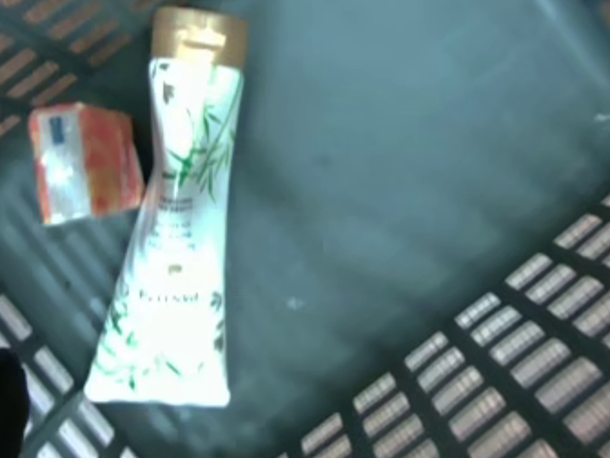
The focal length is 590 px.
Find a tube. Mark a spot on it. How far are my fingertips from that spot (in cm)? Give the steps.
Where the fingertips would meet: pixel (320, 382), depth ≈ 9.5 cm
Tube: pixel (173, 209), depth ≈ 29.0 cm
Forward = object depth - fingertip depth = 29.0 - 9.5 = 19.5 cm
Right of the fingertips ≈ -7.4 cm
Down from the fingertips ≈ -1.6 cm
Distance = sqrt(forward^2 + right^2 + down^2) = sqrt(19.5^2 + (-7.4)^2 + (-1.6)^2) = 20.9 cm
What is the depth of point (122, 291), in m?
0.304
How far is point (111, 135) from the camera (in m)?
0.285
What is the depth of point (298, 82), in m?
0.343
